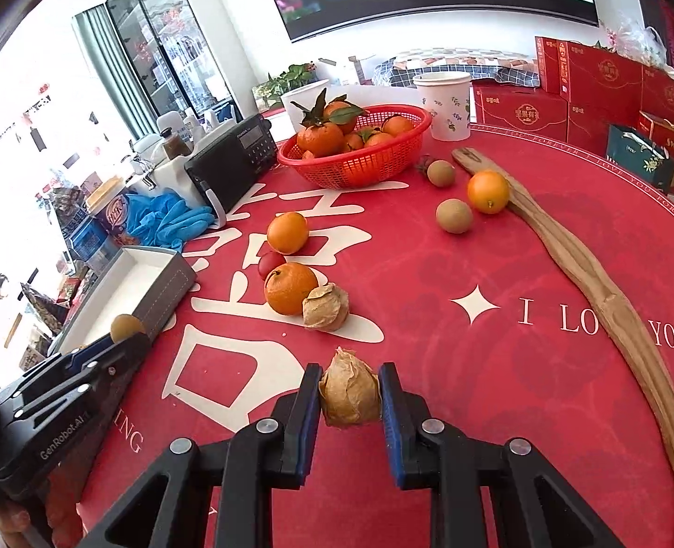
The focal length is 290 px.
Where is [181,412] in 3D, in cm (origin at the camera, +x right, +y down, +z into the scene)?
(-11.2, 9.4, 16.4)

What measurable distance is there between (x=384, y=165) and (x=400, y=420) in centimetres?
22.7

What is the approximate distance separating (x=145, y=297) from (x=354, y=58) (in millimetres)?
1774

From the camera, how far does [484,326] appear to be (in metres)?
0.14

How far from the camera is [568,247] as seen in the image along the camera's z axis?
14.5 cm

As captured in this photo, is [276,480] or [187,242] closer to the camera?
[276,480]

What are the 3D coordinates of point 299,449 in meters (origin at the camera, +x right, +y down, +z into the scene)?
(-0.011, 0.047, 0.067)

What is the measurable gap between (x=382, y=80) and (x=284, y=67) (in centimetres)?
82.1

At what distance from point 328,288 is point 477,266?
3.83 inches

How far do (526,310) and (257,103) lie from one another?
2197 mm

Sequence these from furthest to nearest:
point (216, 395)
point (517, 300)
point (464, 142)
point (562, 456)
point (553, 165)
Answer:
point (464, 142) → point (553, 165) → point (216, 395) → point (517, 300) → point (562, 456)

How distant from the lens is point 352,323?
0.17 metres

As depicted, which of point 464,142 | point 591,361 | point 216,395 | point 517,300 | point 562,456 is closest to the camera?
point 562,456

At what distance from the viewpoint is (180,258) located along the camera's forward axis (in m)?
0.24

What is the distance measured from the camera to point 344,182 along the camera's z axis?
0.27m

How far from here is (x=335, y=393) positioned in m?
0.10

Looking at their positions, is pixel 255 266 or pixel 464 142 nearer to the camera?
pixel 255 266

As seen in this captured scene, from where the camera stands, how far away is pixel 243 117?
5.751ft

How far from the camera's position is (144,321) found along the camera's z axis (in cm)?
21.1

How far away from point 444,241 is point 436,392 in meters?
0.11

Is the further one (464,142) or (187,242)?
(187,242)

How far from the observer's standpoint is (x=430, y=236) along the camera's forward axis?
20.4 cm

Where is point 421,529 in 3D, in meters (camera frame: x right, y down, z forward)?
(0.035, 0.108, 0.083)
